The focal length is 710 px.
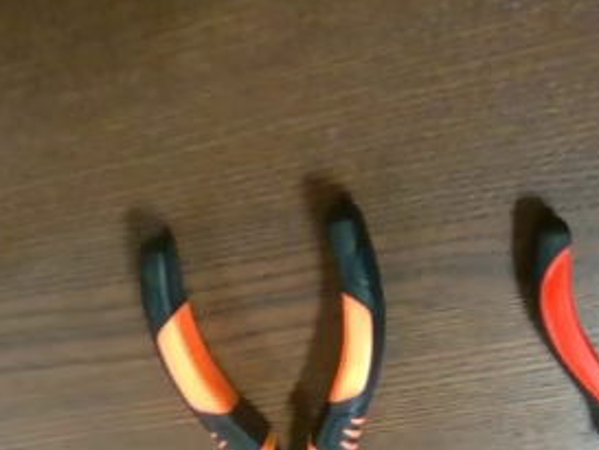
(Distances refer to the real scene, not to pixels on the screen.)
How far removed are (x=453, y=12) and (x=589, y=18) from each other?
39mm

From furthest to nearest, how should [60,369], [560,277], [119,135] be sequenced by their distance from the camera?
[60,369] → [119,135] → [560,277]

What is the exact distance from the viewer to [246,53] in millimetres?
227

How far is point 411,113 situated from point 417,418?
104 mm

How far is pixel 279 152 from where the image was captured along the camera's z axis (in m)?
0.232

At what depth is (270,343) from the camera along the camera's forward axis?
0.246 m

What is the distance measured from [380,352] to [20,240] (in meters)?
0.132

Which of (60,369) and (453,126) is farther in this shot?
(60,369)

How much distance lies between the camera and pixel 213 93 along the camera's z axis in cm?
23.1

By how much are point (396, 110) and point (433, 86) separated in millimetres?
13

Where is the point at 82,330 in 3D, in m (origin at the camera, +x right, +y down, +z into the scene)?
(-0.079, 0.038, 0.254)

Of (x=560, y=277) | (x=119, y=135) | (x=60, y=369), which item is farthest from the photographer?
(x=60, y=369)

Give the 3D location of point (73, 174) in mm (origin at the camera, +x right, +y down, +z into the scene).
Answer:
(-77, -17, 242)

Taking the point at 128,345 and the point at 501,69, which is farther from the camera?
the point at 128,345

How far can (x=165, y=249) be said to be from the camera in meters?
0.230

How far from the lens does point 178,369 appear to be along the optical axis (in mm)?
233

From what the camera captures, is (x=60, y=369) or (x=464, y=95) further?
(x=60, y=369)

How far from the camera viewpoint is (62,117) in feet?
0.781

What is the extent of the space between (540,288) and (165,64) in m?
0.137

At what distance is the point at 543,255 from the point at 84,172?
0.495 ft

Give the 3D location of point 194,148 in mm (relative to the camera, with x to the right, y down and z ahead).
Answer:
(-35, -25, 235)

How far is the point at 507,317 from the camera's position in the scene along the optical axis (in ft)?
0.769

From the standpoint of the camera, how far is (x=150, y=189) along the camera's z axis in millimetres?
240
